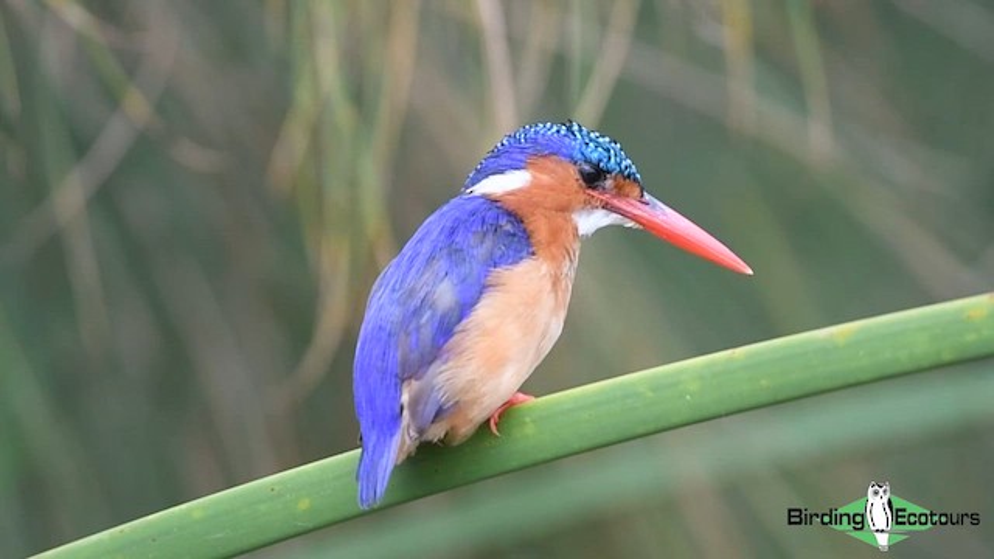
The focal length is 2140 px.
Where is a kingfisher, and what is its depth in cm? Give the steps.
Pixel: (493, 289)
Opposite edges: (356, 475), (620, 146)
Span in the image = √((620 − 356)² + (475 − 146)²) = 422 px
Actual span ≈ 9.5 cm
Distance from the camera = focal length × actual span ÷ span in the image = 2140 × 9.5 ÷ 422 = 48.2 cm
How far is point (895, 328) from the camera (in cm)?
39.2
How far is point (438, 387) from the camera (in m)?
0.46
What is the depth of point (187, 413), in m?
0.62
